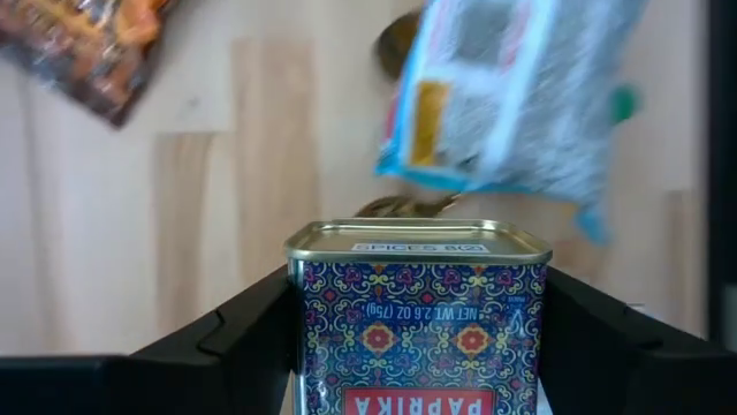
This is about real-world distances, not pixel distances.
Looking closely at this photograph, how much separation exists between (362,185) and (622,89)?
16.1cm

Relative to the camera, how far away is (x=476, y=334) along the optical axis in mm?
84

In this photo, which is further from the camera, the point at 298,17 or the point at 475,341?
the point at 298,17

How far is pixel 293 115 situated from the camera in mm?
199

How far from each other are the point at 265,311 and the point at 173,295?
0.150 metres

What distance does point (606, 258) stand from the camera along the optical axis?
220 millimetres

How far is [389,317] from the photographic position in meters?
0.084

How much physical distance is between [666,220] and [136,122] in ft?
1.001

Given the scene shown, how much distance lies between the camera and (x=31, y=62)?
7.15 inches

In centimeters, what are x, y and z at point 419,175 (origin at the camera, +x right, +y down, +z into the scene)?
(2.3, -1.7, 17.8)

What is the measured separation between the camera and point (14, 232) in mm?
187

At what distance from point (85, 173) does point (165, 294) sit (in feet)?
0.242

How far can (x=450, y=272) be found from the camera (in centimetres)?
8.2

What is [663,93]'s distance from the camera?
0.219m

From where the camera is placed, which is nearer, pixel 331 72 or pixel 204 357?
pixel 204 357

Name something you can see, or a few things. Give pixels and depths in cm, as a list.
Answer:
- tin [417,317]: 8.3 cm
- bag [506,98]: 15.9 cm

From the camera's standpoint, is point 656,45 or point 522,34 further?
point 656,45

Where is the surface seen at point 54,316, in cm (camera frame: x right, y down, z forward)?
(-16.4, 5.5, 19.1)
